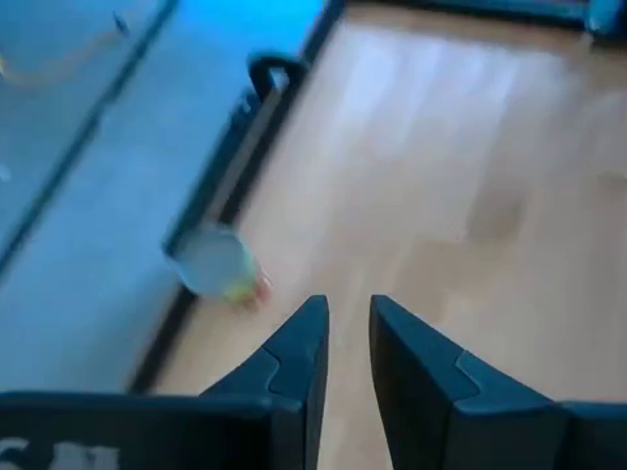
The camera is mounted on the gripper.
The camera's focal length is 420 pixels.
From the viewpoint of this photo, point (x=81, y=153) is 1.70m away.
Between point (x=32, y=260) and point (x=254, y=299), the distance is 1.46m.
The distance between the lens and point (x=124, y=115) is 1.75m.
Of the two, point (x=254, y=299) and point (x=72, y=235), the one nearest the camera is point (x=254, y=299).
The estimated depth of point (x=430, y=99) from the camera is 0.51m.
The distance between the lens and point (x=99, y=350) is 1.33m.
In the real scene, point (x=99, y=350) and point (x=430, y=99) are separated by 1.28m, point to point.
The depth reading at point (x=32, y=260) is 1.52m.
